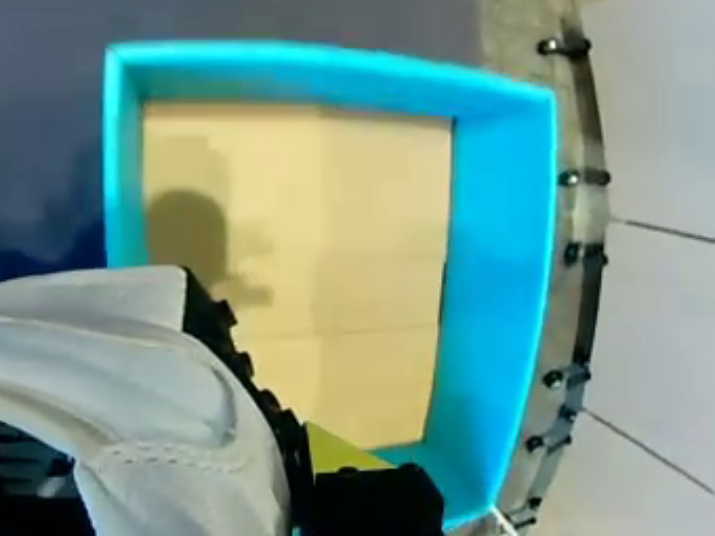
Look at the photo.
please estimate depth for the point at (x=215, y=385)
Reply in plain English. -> It's roughly 0.09 meters from the lens.
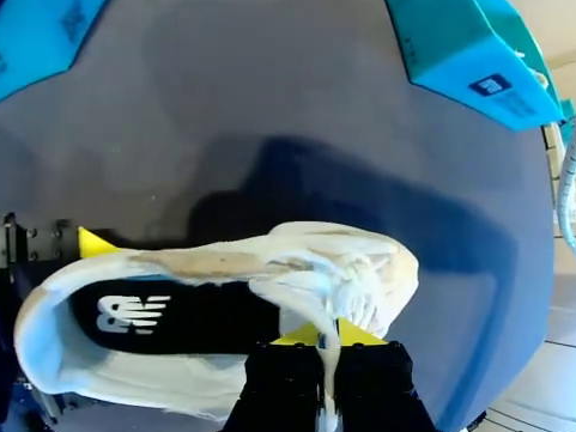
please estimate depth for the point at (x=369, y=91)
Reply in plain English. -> It's roughly 0.25 meters from the lens.
